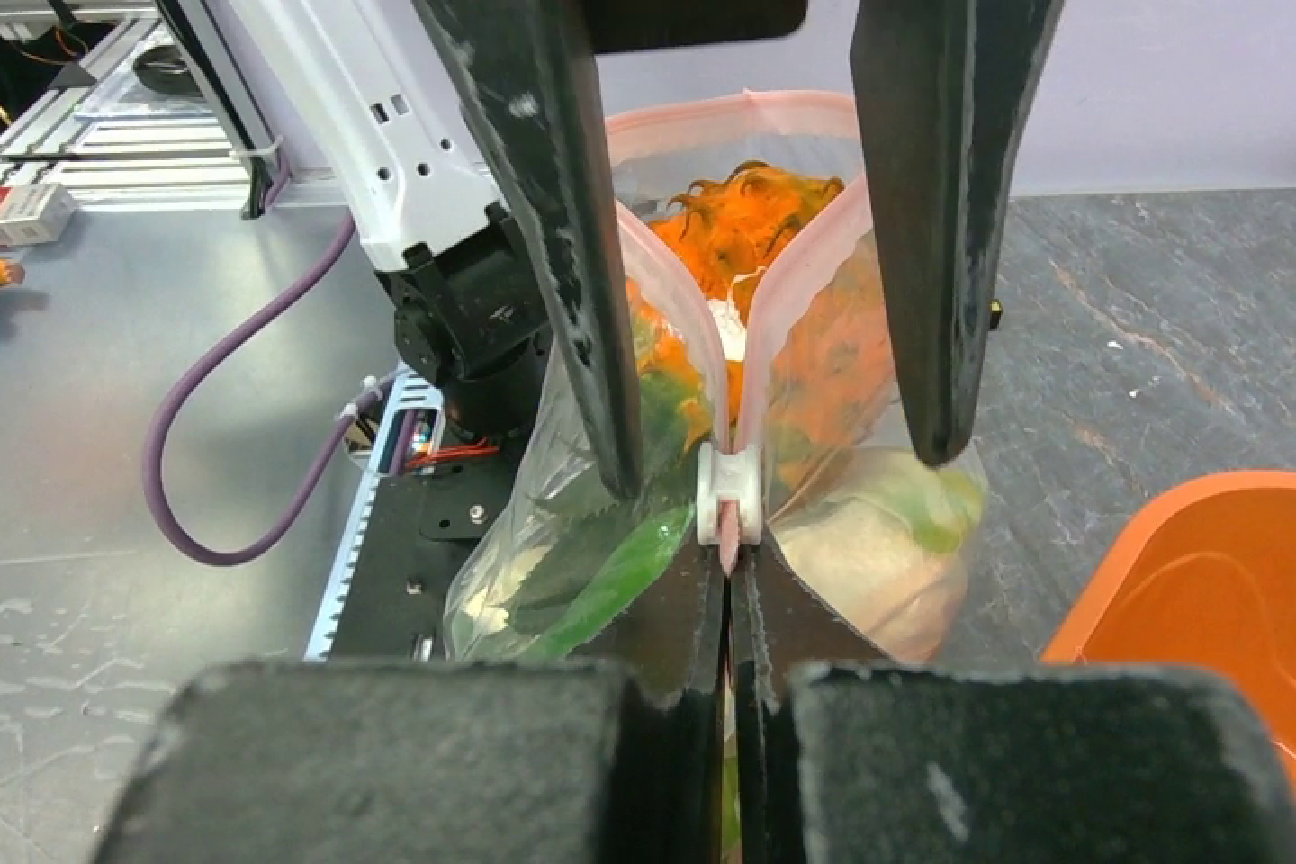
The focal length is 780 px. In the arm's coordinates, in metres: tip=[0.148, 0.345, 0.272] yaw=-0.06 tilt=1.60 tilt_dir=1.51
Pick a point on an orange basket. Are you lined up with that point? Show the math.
Orange basket: at (1284, 580)
Going straight down, the gripper lands at: (729, 852)
Offset right in the image ≈ 0.215 m
Offset up in the image ≈ 0.067 m
Image right, in the arm's axes = (cos(yaw), sin(yaw)) = (cos(-0.06), sin(-0.06)) = (0.998, -0.060)
Image up, in the arm's axes = (-sin(yaw), cos(yaw)) = (0.060, 0.998)
Move = offset right · image right + offset up · image up = 0.215 · (0.998, -0.060) + 0.067 · (0.060, 0.998) = (0.219, 0.054) m
Target = tip + move = (0.148, 0.345) + (0.219, 0.054) = (0.367, 0.399) m
Length of the move = √(0.219² + 0.054²) = 0.226 m
Lined up (within 0.02 m)? 0.226 ≥ 0.02, so no
